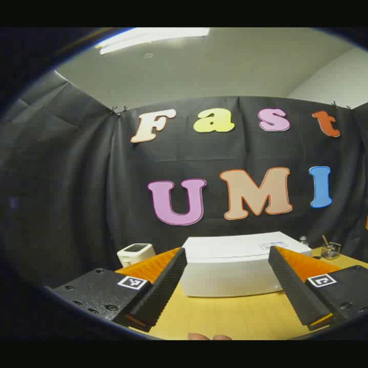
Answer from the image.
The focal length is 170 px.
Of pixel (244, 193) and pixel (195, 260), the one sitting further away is pixel (244, 193).
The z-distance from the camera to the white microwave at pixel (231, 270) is 39 centimeters.
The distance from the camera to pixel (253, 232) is 70 centimeters.
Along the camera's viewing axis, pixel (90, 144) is 82 centimeters out.
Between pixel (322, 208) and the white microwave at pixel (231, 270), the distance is 66 centimeters.
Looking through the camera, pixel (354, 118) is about 53 centimeters away.
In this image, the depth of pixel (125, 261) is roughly 62 centimeters.
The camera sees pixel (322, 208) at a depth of 62 centimeters.
